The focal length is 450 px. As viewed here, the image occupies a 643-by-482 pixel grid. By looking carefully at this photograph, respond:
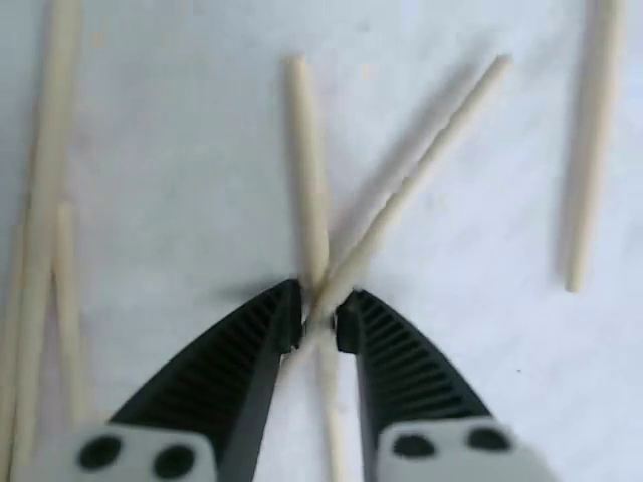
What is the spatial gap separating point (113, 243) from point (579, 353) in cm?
15.0

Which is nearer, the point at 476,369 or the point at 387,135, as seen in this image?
the point at 387,135

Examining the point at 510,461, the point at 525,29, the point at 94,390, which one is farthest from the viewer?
the point at 94,390

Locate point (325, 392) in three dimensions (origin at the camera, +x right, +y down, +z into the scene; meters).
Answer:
(-0.002, 0.050, 0.151)

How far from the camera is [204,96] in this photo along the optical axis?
0.374 feet

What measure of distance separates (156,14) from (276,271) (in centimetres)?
7.2

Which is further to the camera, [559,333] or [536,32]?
[559,333]

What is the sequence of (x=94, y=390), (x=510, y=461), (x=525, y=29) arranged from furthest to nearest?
(x=94, y=390), (x=525, y=29), (x=510, y=461)

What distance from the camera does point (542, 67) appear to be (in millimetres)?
118

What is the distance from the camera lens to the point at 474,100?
4.58 inches

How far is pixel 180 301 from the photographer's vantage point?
13.4 centimetres

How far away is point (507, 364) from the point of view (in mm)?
151

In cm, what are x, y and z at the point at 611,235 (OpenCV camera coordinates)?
(8.4, -0.2, 13.6)

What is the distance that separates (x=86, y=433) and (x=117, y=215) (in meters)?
0.064

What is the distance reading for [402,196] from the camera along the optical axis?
0.410ft

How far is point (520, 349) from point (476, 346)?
15 mm

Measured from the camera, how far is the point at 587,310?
145mm

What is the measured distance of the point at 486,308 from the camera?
143mm

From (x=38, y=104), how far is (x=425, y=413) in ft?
0.370

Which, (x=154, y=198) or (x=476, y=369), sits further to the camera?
(x=476, y=369)

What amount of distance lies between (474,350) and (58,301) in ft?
0.416

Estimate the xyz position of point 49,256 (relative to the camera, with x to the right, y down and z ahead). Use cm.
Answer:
(-7.5, 0.4, 12.1)

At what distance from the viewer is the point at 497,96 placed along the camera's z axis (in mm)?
120
